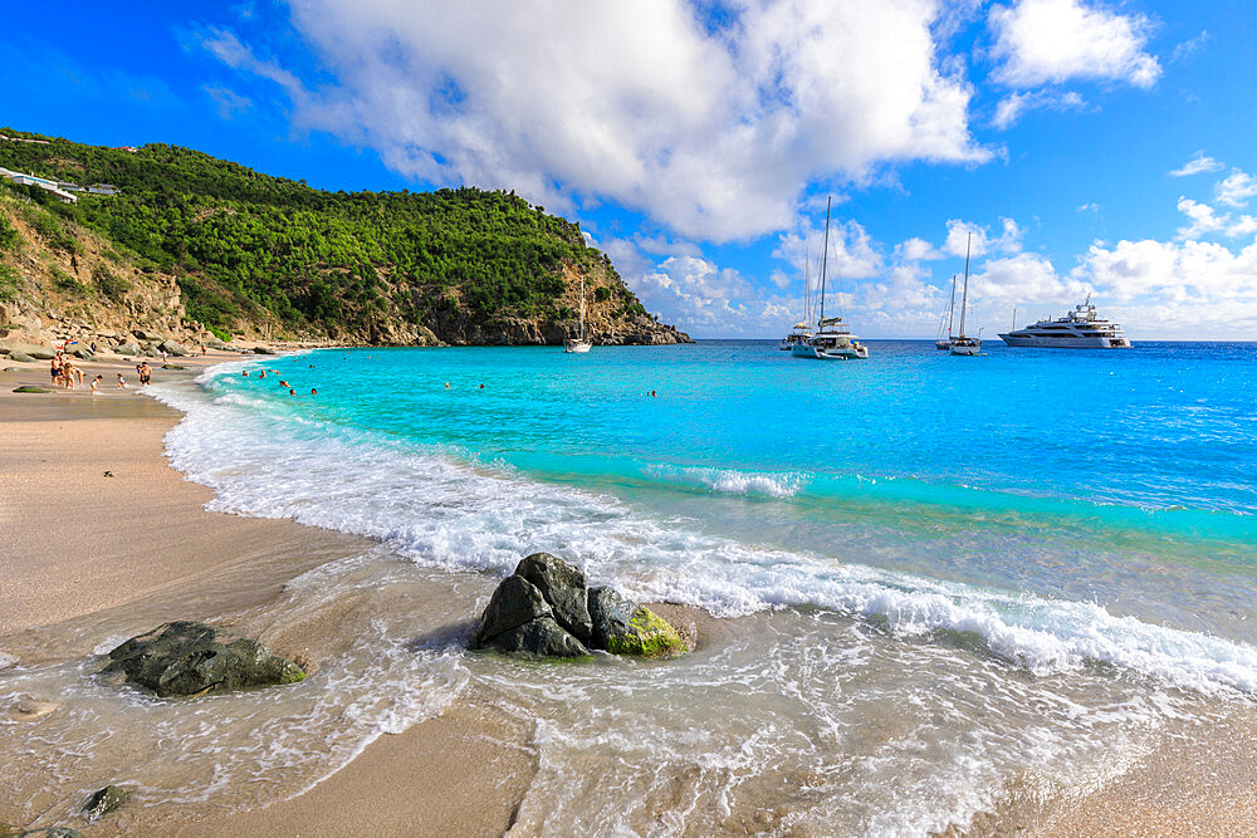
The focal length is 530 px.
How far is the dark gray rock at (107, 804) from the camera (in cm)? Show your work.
Edge pixels: (84, 811), (130, 788)
True size ≈ 28.4 cm
Size in the image = √((130 − 84)² + (811 − 788)²) = 51 px
Depth = focal length × true size ÷ size in the image = 530 × 28.4 ÷ 51 = 295.1 cm
